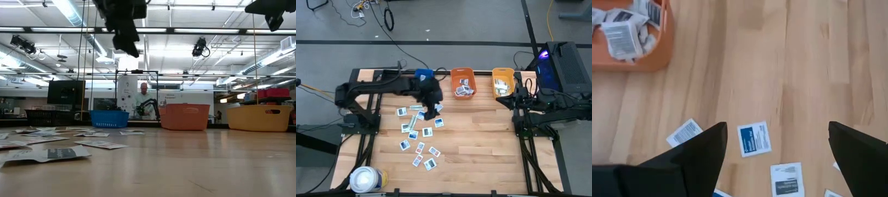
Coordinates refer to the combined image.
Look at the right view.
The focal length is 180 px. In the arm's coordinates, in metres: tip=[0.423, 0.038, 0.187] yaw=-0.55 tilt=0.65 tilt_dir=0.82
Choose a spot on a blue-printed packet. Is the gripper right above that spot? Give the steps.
Blue-printed packet: at (753, 138)
Going straight down, the gripper lands at: (753, 144)
Error right in the picture: about 0.000 m
Error up in the picture: about 0.009 m
Picture right, in the arm's axes = (cos(yaw), sin(yaw)) = (cos(-0.55), sin(-0.55)) = (0.853, -0.523)
Picture up, in the arm's axes = (-sin(yaw), cos(yaw)) = (0.523, 0.853)
Move = error right * picture right + error up * picture up = 0.000 * (0.853, -0.523) + 0.009 * (0.523, 0.853) = (0.005, 0.008) m
Goal = tip + move = (0.423, 0.038) + (0.005, 0.008) = (0.428, 0.046) m
Distance to move = sqrt(0.005^2 + 0.008^2) = 0.009 m
Lined up (within 0.02 m)? 0.009 < 0.02, so yes
